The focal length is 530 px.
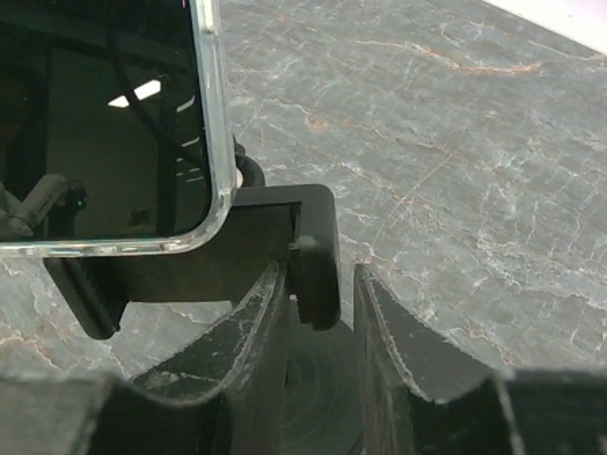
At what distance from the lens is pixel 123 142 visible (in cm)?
10.6

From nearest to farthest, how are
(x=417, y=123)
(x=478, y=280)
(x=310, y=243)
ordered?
(x=310, y=243) < (x=478, y=280) < (x=417, y=123)

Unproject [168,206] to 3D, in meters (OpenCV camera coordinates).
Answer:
(-0.028, -0.004, 0.111)

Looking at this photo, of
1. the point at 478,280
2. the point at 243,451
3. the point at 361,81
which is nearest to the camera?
the point at 243,451

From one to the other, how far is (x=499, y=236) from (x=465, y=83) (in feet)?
0.570

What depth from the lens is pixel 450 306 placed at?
0.329m

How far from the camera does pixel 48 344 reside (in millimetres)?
335

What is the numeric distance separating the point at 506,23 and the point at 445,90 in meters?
0.133

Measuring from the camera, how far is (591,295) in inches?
12.83

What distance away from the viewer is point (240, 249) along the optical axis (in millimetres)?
156

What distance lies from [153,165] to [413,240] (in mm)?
278

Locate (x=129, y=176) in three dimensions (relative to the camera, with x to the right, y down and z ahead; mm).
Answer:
(-35, -10, 109)

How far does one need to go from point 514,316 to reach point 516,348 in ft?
0.071

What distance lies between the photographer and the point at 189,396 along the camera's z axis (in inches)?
2.68

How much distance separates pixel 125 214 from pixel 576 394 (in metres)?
0.097

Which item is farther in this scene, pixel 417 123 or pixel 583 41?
pixel 583 41

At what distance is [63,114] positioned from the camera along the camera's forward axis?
105mm

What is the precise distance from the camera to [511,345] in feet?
1.017

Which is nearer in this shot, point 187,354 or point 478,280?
point 187,354

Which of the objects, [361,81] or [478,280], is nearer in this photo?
[478,280]

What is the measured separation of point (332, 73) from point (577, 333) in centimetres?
30.5

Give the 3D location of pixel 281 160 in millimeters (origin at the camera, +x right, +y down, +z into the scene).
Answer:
(-17, -53, 420)

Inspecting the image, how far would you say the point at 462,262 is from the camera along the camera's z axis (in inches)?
13.74
